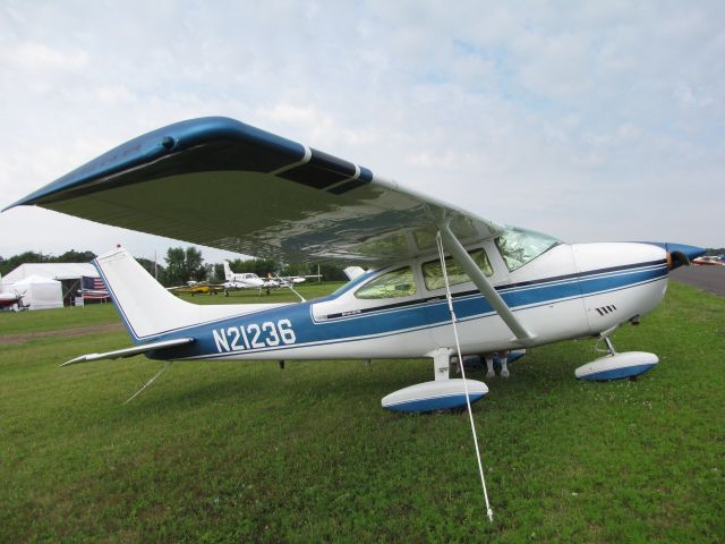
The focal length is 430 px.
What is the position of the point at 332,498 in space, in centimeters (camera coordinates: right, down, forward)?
(-24, 179, 342)

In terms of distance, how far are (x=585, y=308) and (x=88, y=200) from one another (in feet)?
16.8

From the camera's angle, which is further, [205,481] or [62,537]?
[205,481]

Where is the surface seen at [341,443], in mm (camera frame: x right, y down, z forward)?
(-217, 1777, 4457)

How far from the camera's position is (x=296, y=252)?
497cm

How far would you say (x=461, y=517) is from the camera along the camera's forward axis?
2941 millimetres

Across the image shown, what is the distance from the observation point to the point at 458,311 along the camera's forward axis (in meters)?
5.48

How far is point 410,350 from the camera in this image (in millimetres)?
5695

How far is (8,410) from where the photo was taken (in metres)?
6.93

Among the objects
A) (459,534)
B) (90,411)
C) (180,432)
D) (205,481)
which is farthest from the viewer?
(90,411)

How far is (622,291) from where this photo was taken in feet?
16.9

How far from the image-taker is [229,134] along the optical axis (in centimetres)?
200

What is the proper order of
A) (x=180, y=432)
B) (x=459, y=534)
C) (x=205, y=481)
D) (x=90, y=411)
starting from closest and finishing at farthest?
(x=459, y=534)
(x=205, y=481)
(x=180, y=432)
(x=90, y=411)

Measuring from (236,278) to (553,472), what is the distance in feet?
161

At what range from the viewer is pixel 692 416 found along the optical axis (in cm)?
410

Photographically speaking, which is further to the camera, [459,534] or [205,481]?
[205,481]

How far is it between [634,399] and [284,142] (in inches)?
183

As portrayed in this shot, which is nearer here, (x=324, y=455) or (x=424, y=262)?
(x=324, y=455)

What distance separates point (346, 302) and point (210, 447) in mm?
2437

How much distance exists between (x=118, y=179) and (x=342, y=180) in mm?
1295

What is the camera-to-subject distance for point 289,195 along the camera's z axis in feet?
9.85

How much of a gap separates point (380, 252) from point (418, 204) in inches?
69.0

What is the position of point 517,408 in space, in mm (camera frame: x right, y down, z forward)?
(1756, 1551, 4891)
